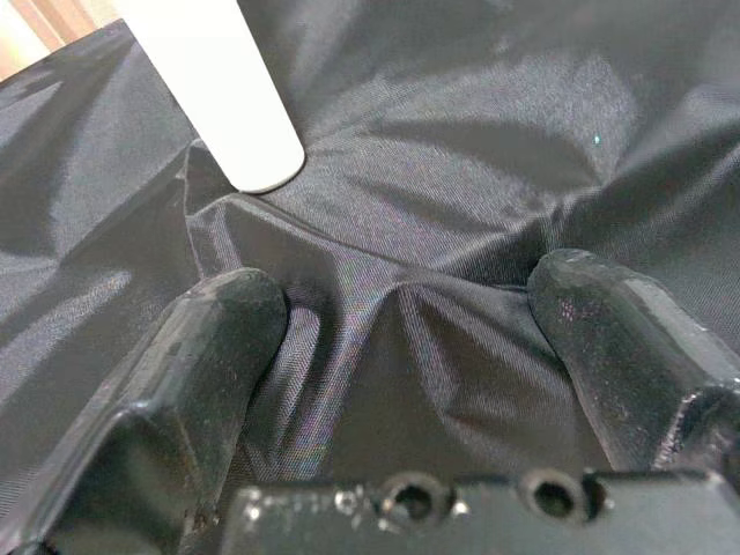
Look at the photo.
The depth of the point at column 495, row 298 is 10 centimetres.
For the point at column 239, row 473 versus the point at column 622, row 161, closer to the camera is the point at column 239, row 473.
Measured from the camera, the point at column 237, row 185 is 13 centimetres away.
